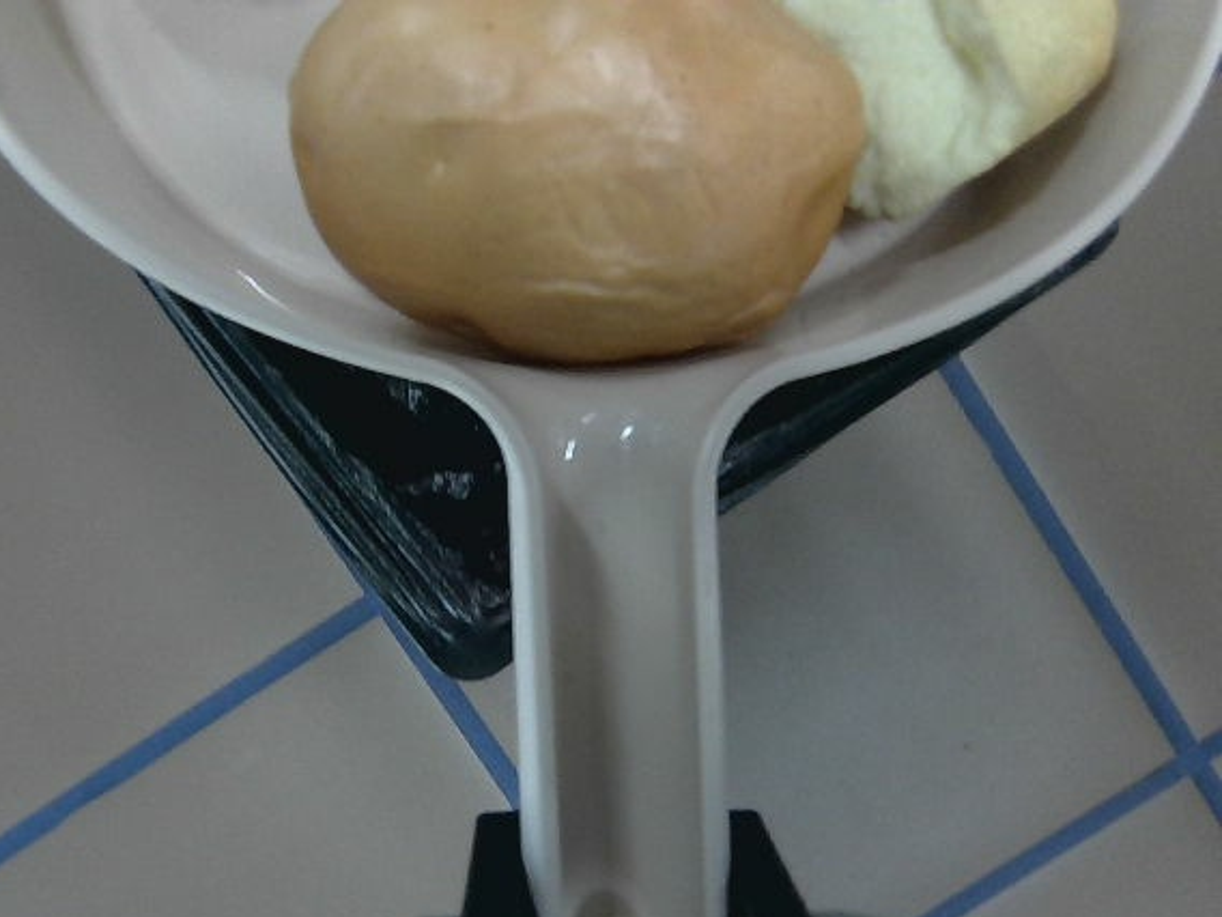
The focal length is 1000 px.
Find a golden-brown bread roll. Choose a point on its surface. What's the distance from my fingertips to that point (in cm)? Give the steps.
Where the fingertips would meet: pixel (616, 878), depth ~ 16.0 cm
Golden-brown bread roll: pixel (564, 181), depth ~ 17.0 cm
Ahead = object depth - fingertip depth = 17.0 - 16.0 = 1.0 cm
Right of the fingertips ~ -0.8 cm
Down from the fingertips ~ -11.5 cm
Straight-line distance = sqrt(ahead**2 + right**2 + down**2) = sqrt(1.0**2 + (-0.8)**2 + (-11.5)**2) = 11.6 cm
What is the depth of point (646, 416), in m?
0.152
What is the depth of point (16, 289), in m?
0.368
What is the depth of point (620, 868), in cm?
14.5
